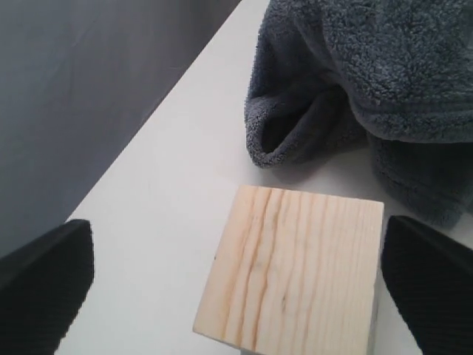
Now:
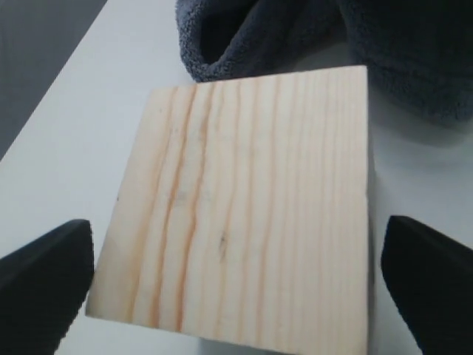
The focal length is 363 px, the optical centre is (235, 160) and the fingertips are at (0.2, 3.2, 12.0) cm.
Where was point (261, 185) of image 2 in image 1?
[310, 268]
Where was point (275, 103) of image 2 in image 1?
[321, 213]
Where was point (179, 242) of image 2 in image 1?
[256, 294]
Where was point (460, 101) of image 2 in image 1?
[444, 216]
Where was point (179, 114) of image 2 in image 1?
[259, 207]
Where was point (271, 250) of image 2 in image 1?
[313, 312]
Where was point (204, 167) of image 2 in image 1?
[274, 248]
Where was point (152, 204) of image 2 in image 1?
[238, 266]
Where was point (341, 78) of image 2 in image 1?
[367, 207]
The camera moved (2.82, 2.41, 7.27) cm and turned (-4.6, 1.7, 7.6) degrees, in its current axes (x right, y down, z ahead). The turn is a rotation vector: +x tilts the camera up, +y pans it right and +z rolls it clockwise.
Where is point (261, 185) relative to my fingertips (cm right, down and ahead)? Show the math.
Match in image 1: (310, 268)
Lens distortion: small
Corrected for the turn = (310, 268) rotated by (4.6, -1.7, -7.6) degrees = (309, 227)
Shift in x = 309 - 261 = 48 px
Pixels from centre = 309 - 235 = 74 px
Depth = (focal length * move right - pixels from centre * move ahead) / shift = (363 * 2.82 - 74 * 7.27) / 48 = (1023.66 - 537.98) / 48 = 485.68 / 48 = 10.1 cm
Right of the camera = (x - centre x) * depth / focal length = (261 - 235) * 10.1 / 363 = 0.7 cm
Down from the camera = (y - centre y) * depth / focal length = (185 - 160) * 10.1 / 363 = 0.7 cm
Offset = (right, down, depth) - fingertips = (0.7, 0.7, 10.1) - (0.2, 3.2, 12.0) = (0.5, -2.5, -1.9) cm
If I closed now, would that point be between the fingertips? no
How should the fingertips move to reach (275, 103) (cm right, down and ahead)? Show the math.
Match in image 1: (321, 213)
Lens distortion: small
Corrected for the turn = (321, 213) rotated by (4.6, -1.7, -7.6) degrees = (313, 172)
Shift in y = 172 - 103 = 69 px
Pixels from centre = 172 - 160 = 12 px
Depth = (focal length * move down - pixels from centre * move ahead) / shift = (363 * 2.41 - 12 * 7.27) / 69 = (874.83 - 87.24) / 69 = 787.59 / 69 = 11.4 cm
Right of the camera = (x - centre x) * depth / focal length = (275 - 235) * 11.4 / 363 = 1.3 cm
Down from the camera = (y - centre y) * depth / focal length = (103 - 160) * 11.4 / 363 = -1.8 cm
Offset = (right, down, depth) - fingertips = (1.3, -1.8, 11.4) - (0.2, 3.2, 12.0) = (1.1, -5.0, -0.6) cm
If I closed now, would that point be between the fingertips? no
